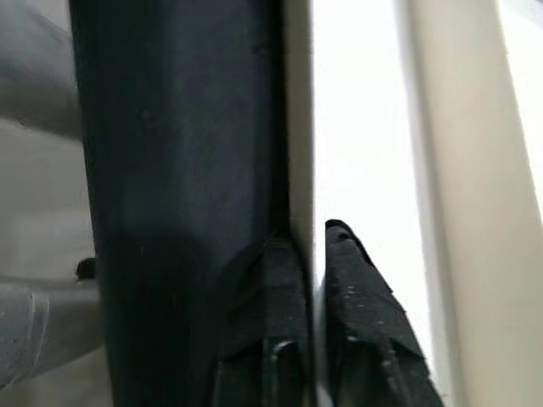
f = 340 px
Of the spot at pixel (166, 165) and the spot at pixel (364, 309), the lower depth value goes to the spot at pixel (364, 309).
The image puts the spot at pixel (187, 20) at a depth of 4 inches.
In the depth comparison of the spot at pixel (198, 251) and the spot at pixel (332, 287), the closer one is the spot at pixel (332, 287).
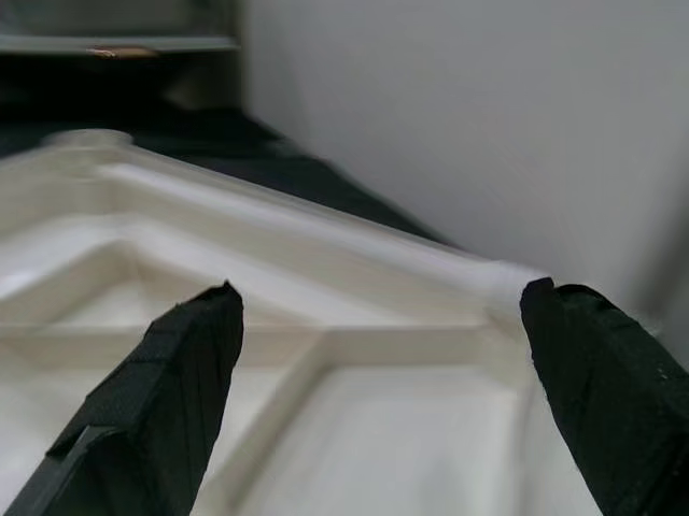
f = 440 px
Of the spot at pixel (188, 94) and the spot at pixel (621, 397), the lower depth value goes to the spot at pixel (621, 397).
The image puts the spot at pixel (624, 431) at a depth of 3 inches.
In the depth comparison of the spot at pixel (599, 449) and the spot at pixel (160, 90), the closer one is the spot at pixel (599, 449).
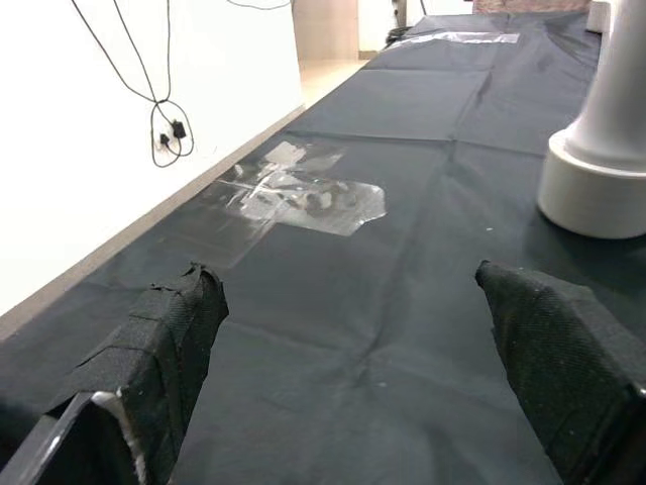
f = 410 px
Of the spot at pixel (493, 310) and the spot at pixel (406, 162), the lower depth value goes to the spot at pixel (493, 310).
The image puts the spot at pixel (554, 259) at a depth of 9 inches.
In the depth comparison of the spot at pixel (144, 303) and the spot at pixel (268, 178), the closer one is the spot at pixel (144, 303).
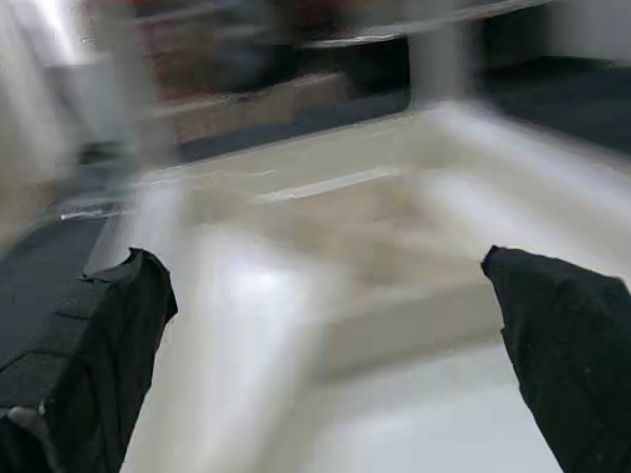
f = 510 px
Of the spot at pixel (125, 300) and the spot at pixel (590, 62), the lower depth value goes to the spot at pixel (125, 300).
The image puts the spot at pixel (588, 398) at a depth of 3 inches.
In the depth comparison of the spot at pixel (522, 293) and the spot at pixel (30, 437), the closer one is the spot at pixel (30, 437).
